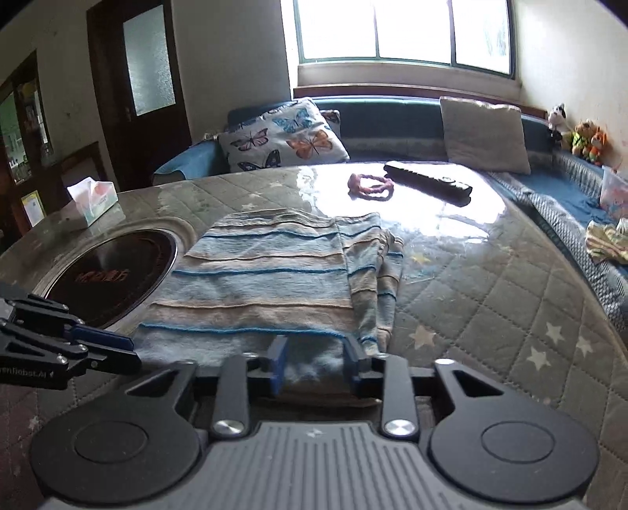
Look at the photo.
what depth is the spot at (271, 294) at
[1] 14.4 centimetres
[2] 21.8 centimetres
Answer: 2
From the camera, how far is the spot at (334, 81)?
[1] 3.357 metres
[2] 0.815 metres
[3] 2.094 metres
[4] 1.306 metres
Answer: 3
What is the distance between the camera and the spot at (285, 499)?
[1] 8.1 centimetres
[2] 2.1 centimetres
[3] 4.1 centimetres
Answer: 3
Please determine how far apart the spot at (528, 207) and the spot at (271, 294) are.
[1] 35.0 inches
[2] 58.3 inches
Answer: 2
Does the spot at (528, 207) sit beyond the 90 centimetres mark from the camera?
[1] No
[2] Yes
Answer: 2
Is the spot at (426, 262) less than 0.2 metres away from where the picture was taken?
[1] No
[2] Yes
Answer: 1
